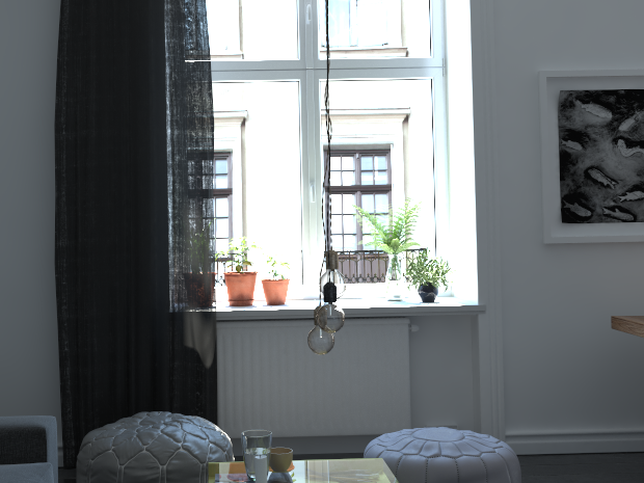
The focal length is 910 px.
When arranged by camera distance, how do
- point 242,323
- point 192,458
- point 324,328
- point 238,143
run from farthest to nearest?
1. point 238,143
2. point 242,323
3. point 192,458
4. point 324,328

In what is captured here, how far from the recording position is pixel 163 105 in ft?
14.6

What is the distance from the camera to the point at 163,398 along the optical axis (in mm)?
4471

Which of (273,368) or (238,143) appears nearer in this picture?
(273,368)

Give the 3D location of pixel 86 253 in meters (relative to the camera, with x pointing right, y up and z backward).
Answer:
(-1.15, -0.06, -4.40)

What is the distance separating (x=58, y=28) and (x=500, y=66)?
7.49 ft

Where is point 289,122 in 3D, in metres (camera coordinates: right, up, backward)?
(-0.19, 0.68, -5.16)

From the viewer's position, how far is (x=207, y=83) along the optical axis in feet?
14.8

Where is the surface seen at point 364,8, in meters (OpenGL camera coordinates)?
(0.24, 1.33, -5.19)

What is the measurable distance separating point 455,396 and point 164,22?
2.45 meters

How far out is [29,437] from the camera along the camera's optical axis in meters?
3.32

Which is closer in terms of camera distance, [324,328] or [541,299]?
[324,328]

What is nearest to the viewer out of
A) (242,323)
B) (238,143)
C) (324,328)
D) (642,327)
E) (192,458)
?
(324,328)

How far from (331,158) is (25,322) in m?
1.90

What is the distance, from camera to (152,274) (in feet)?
14.8

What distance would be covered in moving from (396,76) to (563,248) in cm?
132

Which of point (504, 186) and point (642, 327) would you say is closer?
point (642, 327)

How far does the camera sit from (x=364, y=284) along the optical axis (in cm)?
523

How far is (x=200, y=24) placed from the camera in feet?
14.6

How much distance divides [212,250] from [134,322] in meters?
0.52

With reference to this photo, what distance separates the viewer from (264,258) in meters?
5.17

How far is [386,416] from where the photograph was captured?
4794mm

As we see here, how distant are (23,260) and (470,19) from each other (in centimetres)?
260
